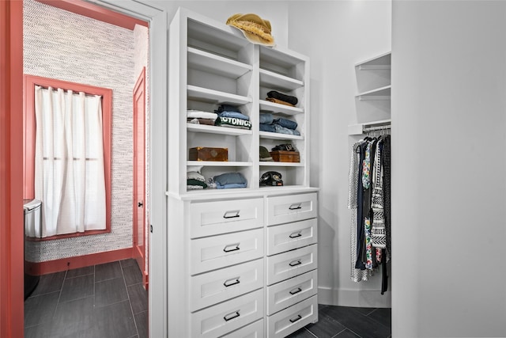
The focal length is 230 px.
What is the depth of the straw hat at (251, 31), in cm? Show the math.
Edge pixels: (227, 18), (274, 42)
True size ≈ 36.7 cm
Apparent size = √((274 - 227)² + (42 - 18)²) = 53 px
Depth = focal length × true size / apparent size = 230 × 36.7 / 53 = 159.3 cm
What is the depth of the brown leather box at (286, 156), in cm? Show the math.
Edge pixels: (271, 156), (299, 156)
True size ≈ 24.3 cm
Apparent size = 299 - 271 = 28 px
Depth = focal length × true size / apparent size = 230 × 24.3 / 28 = 199.6 cm
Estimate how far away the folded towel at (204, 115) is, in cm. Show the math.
Edge pixels: (186, 113), (217, 116)
True size ≈ 20.4 cm
Apparent size = √((217 - 186)² + (116 - 113)²) = 31 px
Depth = focal length × true size / apparent size = 230 × 20.4 / 31 = 151.4 cm
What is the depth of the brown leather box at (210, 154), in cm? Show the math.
Edge pixels: (188, 153), (228, 155)
True size ≈ 28.0 cm
Apparent size = √((228 - 188)² + (155 - 153)²) = 40 px
Depth = focal length × true size / apparent size = 230 × 28.0 / 40 = 161.0 cm
